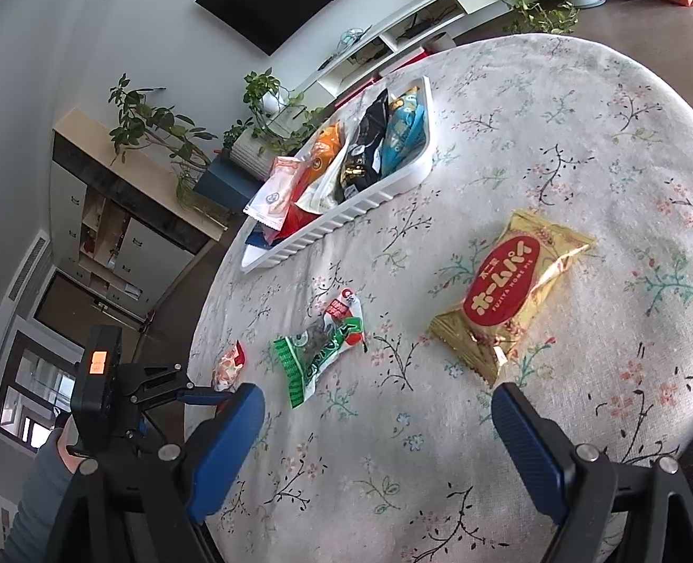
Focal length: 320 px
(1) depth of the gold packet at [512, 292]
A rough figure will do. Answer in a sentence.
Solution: The z-distance from the camera to the gold packet at [512, 292] is 13 centimetres.
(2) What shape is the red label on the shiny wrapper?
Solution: An oval
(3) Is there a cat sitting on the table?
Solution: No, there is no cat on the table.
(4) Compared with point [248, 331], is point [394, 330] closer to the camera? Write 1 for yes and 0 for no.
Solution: 1
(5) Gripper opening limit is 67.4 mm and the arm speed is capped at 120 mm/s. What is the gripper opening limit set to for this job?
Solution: The gripper opening limit is set to 67.4 mm.
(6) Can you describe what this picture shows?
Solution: A gripper with blue pads reaches over a table with a floral cloth, where a few wrapped snacks lie near a white tray holding more packets, with plants and furniture in the background.
